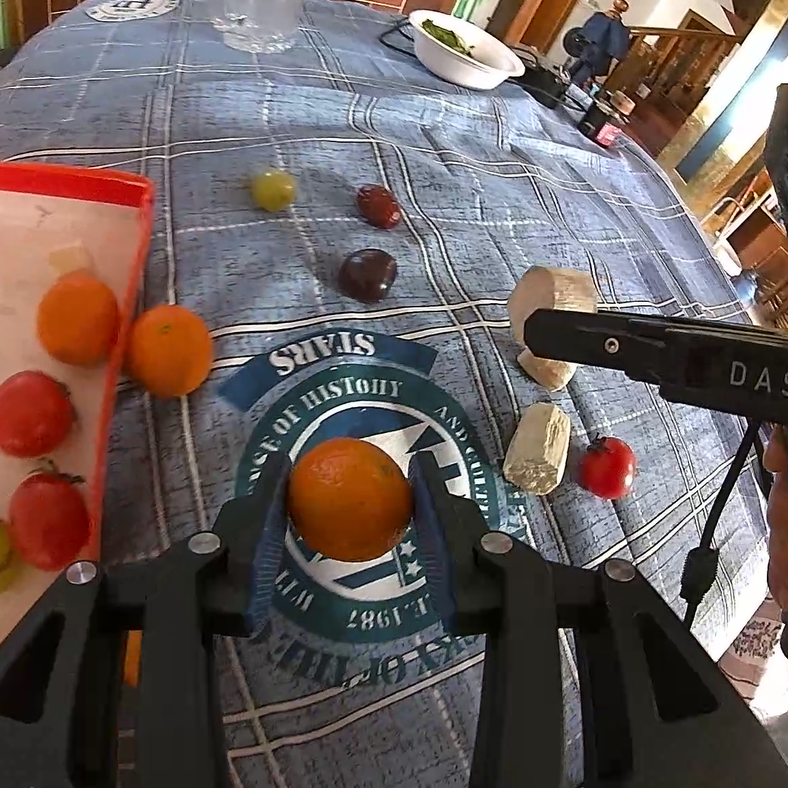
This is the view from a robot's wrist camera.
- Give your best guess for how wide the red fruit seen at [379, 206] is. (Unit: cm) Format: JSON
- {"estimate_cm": 2.5}
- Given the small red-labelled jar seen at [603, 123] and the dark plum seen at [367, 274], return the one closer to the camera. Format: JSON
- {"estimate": "dark plum"}
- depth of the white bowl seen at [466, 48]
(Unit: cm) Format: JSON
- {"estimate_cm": 41.3}
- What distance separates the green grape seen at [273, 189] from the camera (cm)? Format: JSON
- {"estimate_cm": 21.5}
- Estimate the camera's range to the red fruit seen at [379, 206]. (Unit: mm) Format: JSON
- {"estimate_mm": 233}
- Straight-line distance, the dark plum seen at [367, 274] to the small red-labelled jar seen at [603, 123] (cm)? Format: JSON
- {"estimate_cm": 52.3}
